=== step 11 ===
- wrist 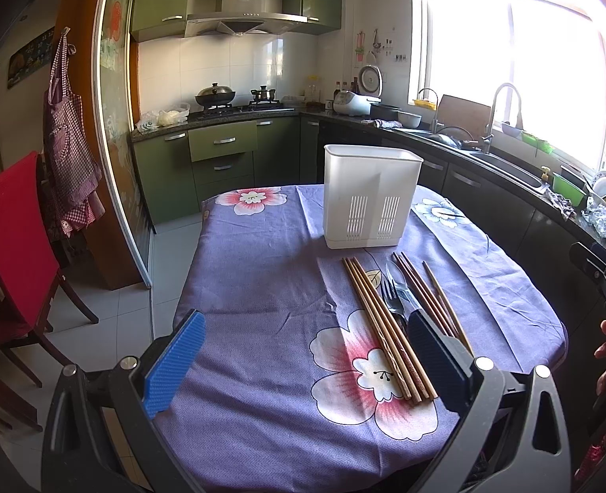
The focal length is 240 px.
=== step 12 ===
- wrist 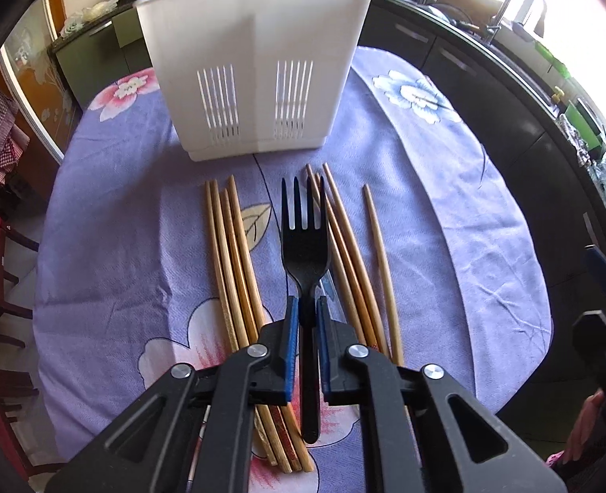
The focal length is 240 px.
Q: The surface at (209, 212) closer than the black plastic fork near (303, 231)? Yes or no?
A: No.
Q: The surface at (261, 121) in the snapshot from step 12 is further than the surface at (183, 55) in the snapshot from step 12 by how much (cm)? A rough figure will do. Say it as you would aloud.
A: Seven centimetres.
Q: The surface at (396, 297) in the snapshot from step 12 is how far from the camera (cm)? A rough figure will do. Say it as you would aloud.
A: Eighteen centimetres.
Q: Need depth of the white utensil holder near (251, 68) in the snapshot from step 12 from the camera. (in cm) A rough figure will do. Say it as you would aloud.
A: Thirteen centimetres.
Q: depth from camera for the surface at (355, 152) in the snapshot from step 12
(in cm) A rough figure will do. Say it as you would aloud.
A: Twenty-three centimetres.
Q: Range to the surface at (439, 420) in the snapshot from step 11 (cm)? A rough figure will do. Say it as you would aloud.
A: Seventeen centimetres.
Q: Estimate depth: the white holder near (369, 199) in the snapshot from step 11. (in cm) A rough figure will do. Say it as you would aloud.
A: Thirty-five centimetres.
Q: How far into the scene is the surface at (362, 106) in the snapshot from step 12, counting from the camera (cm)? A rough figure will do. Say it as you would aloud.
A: Twenty-six centimetres.
